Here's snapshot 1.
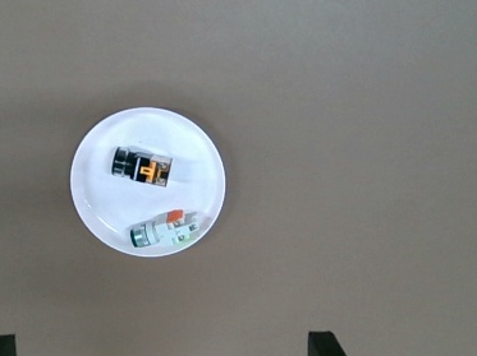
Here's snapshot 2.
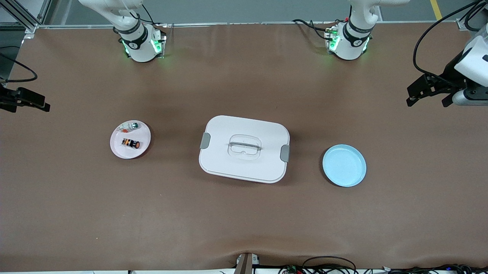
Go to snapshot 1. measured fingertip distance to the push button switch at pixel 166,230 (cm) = 42
